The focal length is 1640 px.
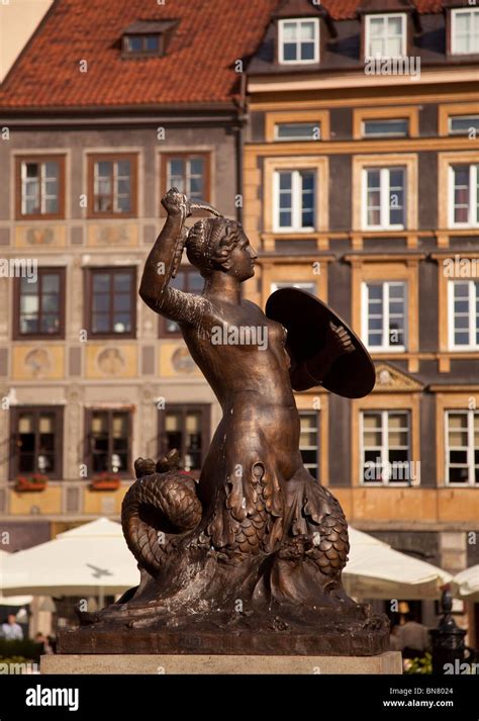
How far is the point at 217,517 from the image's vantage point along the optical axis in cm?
765

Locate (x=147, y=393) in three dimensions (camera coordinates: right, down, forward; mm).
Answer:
(-1797, 648, 31875)

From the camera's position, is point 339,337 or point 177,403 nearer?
point 339,337

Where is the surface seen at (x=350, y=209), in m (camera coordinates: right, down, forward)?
(2.14, -2.92, 31.75)

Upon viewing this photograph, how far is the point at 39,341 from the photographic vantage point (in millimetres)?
32375

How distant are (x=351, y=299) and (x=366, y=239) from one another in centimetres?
121

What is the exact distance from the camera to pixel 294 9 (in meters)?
32.2

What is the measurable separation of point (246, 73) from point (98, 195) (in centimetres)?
379

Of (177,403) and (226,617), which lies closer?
(226,617)

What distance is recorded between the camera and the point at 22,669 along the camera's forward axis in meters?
15.1

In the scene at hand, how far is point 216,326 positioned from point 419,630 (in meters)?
13.3

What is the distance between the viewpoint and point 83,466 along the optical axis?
3178 cm

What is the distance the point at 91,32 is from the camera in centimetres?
3456

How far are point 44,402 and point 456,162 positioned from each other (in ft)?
30.3

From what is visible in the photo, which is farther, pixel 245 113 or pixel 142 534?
pixel 245 113

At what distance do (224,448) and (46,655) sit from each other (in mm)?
1271

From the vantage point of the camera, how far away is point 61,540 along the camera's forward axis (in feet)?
62.5

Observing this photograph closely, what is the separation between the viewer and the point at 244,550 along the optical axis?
7.59 meters

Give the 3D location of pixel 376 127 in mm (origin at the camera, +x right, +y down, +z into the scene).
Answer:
(2651, -4500, 31750)

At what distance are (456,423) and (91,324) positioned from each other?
7422 millimetres

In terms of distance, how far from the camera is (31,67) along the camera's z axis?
110 ft
